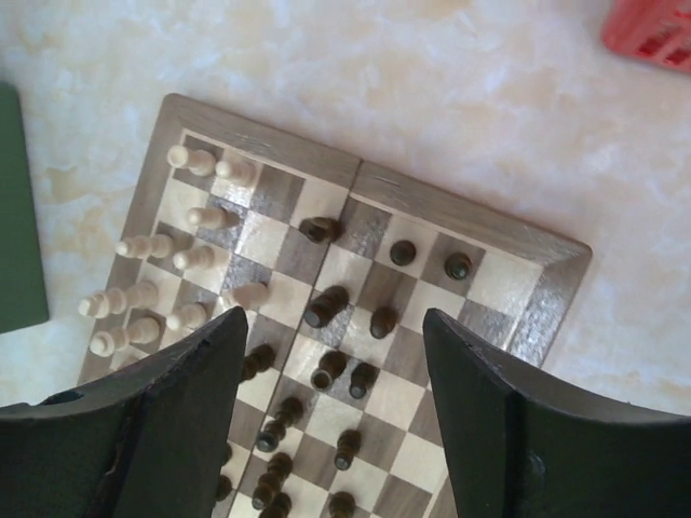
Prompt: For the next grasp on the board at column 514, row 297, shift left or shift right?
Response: right

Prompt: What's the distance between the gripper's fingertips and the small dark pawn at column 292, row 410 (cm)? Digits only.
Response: 14.3

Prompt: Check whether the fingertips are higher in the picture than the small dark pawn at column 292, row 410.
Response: yes

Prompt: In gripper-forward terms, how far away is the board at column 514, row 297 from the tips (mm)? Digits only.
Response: 61

